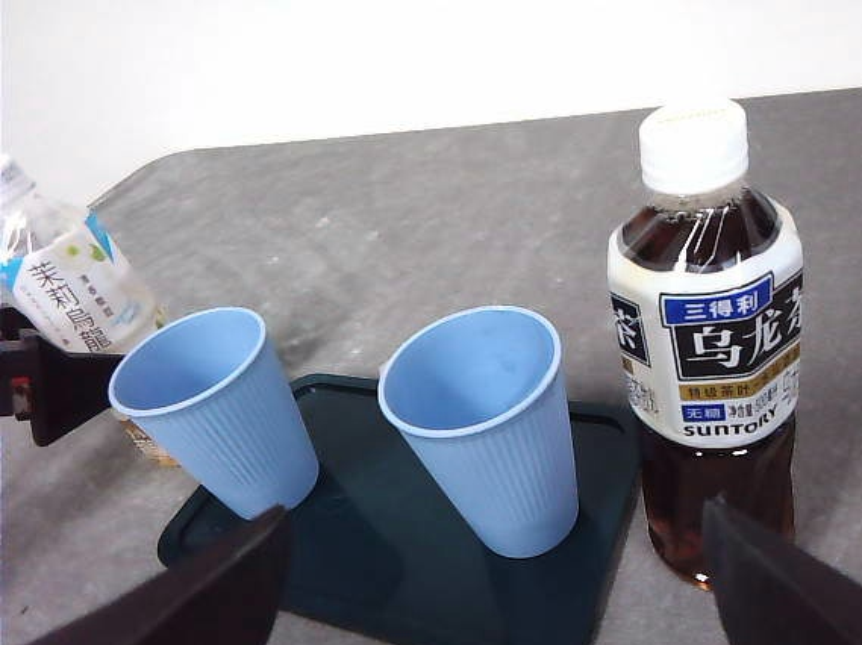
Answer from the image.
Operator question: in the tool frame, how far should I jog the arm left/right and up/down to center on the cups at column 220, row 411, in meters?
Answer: left: 0.133 m, down: 0.069 m
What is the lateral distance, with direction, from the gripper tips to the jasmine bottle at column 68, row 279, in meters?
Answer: left: 0.221 m
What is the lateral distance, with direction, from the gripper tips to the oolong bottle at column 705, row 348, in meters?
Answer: right: 0.066 m
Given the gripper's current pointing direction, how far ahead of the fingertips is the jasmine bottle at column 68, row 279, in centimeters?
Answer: 24.1 cm
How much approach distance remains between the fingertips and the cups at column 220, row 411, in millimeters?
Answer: 194 mm
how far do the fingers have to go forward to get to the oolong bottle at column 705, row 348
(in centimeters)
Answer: 10.0 cm
